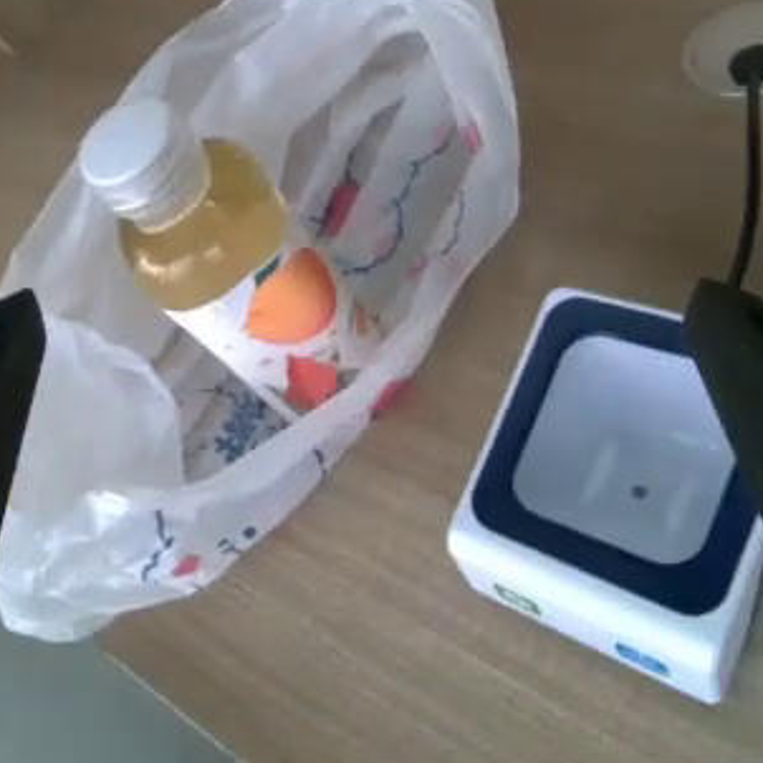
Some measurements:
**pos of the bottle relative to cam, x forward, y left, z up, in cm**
[30.3, 2.2, 3.1]

